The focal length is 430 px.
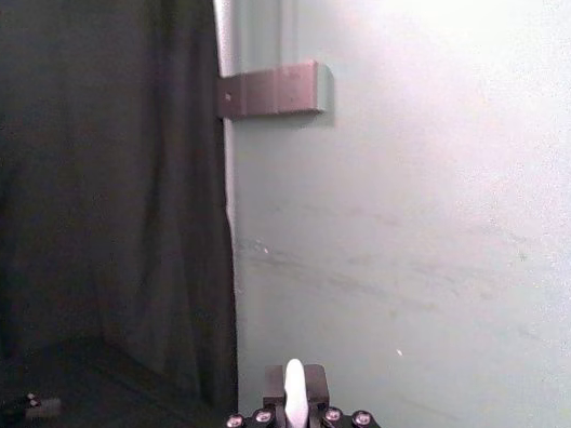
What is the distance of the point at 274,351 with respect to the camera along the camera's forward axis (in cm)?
99.1

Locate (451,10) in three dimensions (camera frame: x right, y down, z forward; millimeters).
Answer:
(255, -314, 668)

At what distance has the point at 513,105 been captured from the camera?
2.076ft

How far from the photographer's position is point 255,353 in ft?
3.375

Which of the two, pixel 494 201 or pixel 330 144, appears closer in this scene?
pixel 494 201

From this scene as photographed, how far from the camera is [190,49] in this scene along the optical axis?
934mm

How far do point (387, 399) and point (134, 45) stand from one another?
2.865ft

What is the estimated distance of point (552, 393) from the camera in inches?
25.45

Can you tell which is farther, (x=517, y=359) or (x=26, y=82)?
(x=26, y=82)

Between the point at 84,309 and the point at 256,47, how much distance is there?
68.5 centimetres

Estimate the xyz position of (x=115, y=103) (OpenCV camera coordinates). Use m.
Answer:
(-0.354, -0.231, 0.868)

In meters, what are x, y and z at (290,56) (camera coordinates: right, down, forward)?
(0.009, -0.318, 0.864)

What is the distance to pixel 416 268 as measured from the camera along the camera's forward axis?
0.754 m

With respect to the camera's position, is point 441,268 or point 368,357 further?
point 368,357

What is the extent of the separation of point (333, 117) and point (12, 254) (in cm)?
67.7

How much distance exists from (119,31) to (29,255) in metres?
0.488

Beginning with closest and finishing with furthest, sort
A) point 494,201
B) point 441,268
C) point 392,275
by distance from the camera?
point 494,201
point 441,268
point 392,275

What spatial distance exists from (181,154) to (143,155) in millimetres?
83

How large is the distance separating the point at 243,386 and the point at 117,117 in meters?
0.713

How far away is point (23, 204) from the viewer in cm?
79.8

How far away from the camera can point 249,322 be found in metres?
1.030

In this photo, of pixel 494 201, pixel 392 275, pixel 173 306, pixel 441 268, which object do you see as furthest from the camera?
pixel 173 306

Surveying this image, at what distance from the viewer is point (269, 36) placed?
89.0cm
